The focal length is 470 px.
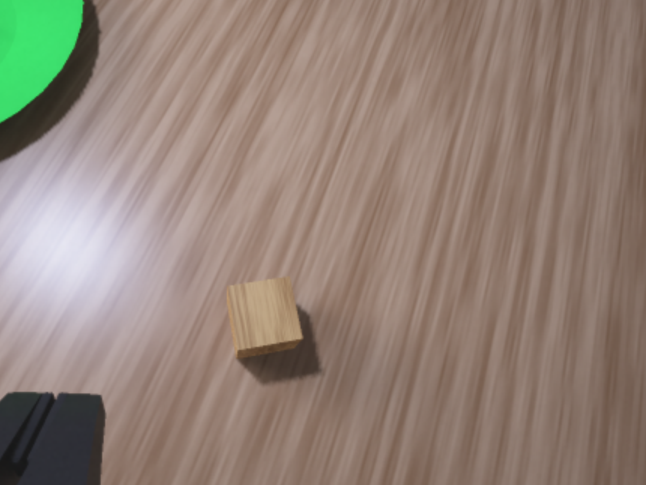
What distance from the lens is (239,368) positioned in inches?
9.38

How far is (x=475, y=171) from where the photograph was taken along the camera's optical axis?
31.1cm

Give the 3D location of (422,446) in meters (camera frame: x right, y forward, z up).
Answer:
(0.050, 0.243, -0.103)

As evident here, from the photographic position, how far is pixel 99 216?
0.827 feet

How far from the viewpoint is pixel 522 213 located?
1.004ft

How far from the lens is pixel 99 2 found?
0.998ft

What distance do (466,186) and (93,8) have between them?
0.27m

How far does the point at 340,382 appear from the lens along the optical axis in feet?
0.81

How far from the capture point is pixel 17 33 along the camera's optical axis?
27.8 cm

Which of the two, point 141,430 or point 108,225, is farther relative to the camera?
point 108,225

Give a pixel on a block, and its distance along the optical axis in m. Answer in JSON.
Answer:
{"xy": [263, 317], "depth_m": 0.219}

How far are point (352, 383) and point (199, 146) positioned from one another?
0.16m

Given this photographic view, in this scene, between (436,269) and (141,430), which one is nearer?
(141,430)

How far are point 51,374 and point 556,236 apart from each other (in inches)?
11.65

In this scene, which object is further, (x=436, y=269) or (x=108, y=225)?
(x=436, y=269)

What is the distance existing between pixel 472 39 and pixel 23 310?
34.1 centimetres

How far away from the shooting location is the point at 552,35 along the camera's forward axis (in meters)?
0.37

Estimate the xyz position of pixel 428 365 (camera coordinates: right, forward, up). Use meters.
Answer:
(0.056, 0.259, -0.066)
